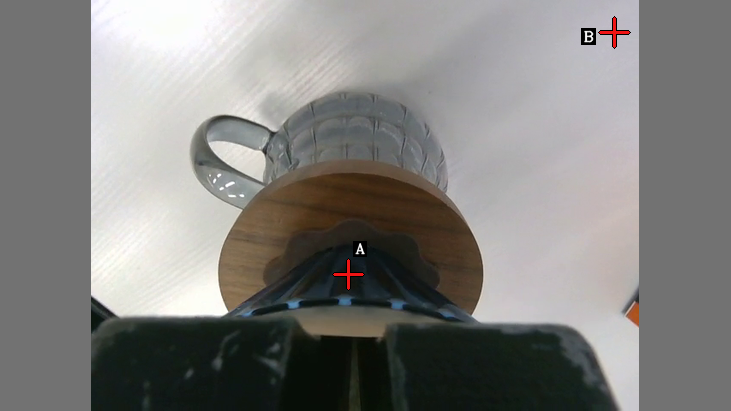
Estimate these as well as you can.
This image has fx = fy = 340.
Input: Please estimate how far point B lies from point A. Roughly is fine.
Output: 21 centimeters
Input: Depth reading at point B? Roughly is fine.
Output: 19 centimeters
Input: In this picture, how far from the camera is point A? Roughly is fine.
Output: 9 centimeters
